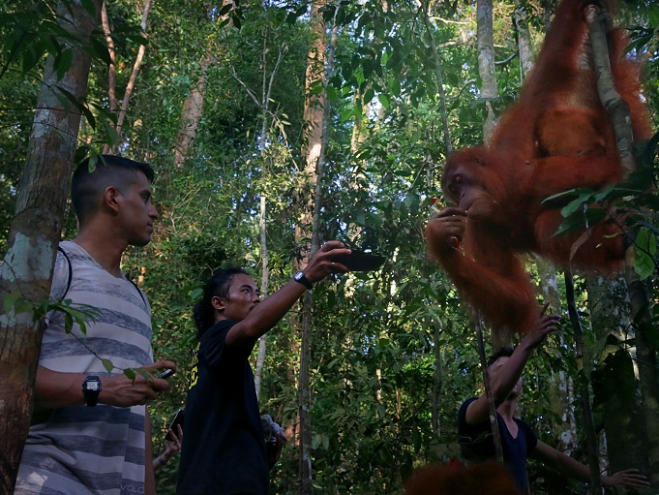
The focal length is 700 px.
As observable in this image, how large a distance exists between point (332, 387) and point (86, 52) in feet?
10.7

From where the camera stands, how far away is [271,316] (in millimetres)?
1968

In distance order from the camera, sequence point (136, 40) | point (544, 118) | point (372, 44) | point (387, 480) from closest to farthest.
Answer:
point (136, 40), point (544, 118), point (372, 44), point (387, 480)

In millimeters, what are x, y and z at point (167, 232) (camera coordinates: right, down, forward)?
(-2040, -183, 8910)

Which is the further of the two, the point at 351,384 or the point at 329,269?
the point at 351,384

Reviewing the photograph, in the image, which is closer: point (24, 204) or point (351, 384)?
point (24, 204)

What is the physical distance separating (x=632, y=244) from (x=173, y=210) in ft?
23.9

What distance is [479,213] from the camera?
303 cm

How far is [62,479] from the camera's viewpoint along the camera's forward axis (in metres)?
1.66

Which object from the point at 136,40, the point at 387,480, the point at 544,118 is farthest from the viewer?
the point at 387,480

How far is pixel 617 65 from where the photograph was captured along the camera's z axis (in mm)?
3142

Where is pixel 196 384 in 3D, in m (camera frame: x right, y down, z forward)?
(-0.43, 0.45, 2.31)

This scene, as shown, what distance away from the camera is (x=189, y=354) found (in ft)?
22.0

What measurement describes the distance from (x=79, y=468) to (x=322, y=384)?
11.2ft

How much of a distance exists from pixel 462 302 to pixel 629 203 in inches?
55.2

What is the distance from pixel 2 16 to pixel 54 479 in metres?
1.07

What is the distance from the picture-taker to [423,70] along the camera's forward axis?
13.2 ft

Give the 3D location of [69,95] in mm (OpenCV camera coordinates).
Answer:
(-588, -343, 1597)

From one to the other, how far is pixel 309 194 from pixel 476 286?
1.87 m

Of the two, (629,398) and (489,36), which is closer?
(629,398)

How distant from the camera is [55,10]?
6.91 feet

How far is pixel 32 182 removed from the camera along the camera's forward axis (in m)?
1.64

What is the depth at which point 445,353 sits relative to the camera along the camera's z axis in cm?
624
